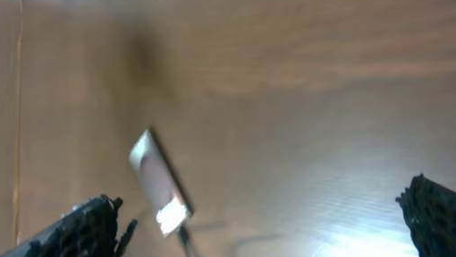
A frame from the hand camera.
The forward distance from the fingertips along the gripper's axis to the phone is 0.307 metres.
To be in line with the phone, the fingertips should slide 0.149 metres to the left.
